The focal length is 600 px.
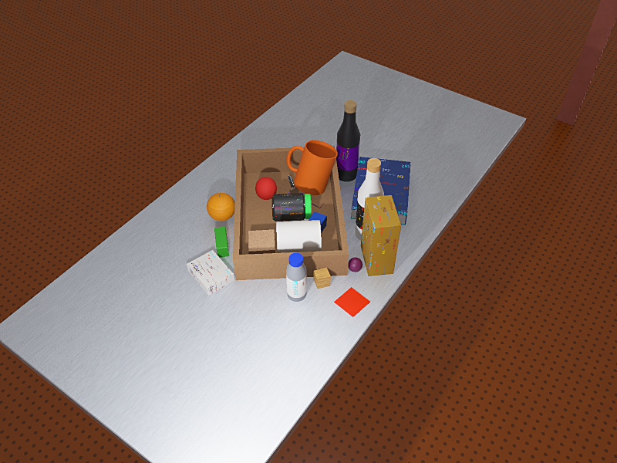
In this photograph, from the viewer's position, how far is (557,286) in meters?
2.366

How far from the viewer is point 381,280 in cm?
139.0

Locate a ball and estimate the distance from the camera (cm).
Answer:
[355, 265], 138.2 cm

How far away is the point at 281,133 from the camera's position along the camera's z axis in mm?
1759

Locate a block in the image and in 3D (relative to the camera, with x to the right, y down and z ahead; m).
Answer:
(221, 241), at (-0.206, 0.025, 1.425)

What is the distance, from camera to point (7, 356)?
215.7 centimetres

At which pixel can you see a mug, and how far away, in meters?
(298, 236), 1.375 meters

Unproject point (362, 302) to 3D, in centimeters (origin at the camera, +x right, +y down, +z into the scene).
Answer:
(12.2, 15.8, 134.5)

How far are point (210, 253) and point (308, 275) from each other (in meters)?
0.235

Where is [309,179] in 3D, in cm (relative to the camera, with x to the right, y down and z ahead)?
(0.3, -13.2, 152.3)

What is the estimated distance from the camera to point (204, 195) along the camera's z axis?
1.581m

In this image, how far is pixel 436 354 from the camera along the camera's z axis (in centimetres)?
216.0

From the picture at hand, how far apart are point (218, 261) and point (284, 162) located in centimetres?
36.7

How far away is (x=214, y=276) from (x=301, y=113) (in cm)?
68.1

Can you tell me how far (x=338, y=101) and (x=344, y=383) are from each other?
0.958 m

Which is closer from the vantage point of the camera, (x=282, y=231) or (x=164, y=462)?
(x=164, y=462)

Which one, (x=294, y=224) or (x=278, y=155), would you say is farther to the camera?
(x=278, y=155)

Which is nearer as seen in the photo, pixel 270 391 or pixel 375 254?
pixel 270 391

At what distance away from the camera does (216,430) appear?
1.145 m

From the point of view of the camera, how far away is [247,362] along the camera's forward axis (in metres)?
1.245
